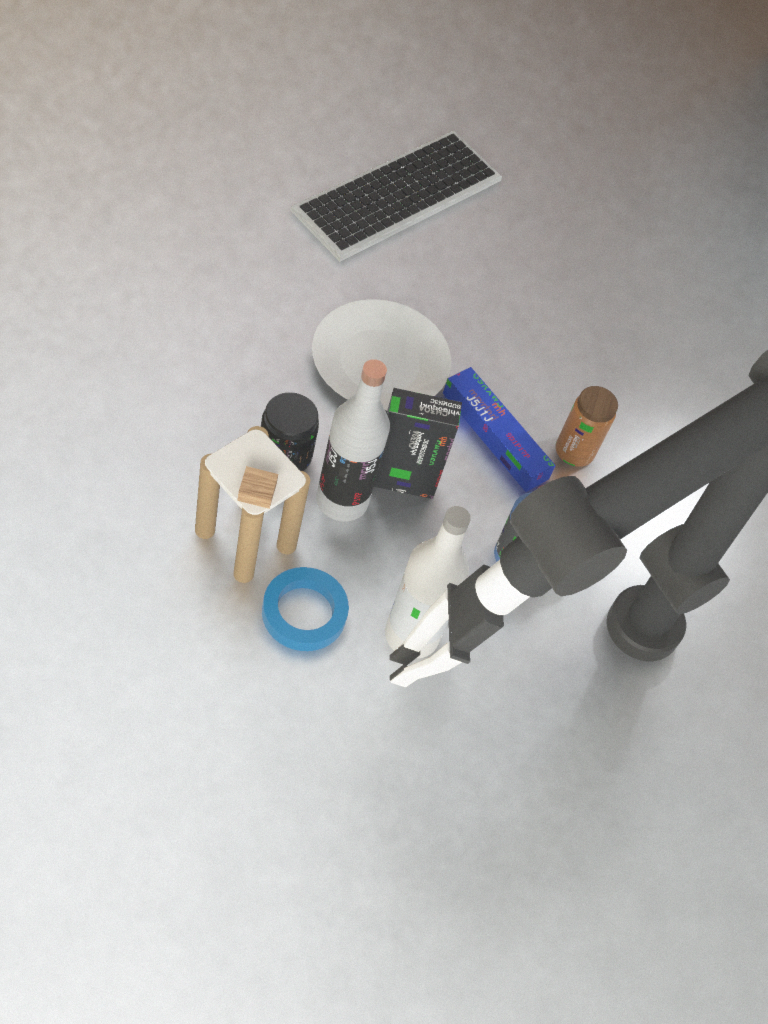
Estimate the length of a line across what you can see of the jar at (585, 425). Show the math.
Physical size ~ 6.0 cm
Edges: (568, 416), (605, 435)
Apparent size = sqrt((605 - 568)**2 + (435 - 416)**2) = 42 px
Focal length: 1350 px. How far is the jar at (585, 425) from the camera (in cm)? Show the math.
Depth = focal length * physical size / apparent size = 1350 * 6.0 / 42 = 192.9 cm
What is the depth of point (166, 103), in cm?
229.5
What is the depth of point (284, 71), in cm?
238.6
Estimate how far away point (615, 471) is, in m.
1.337
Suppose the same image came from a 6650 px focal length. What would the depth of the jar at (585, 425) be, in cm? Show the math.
Depth = focal length * physical size / apparent size = 6650 * 6.0 / 42 = 950.0 cm
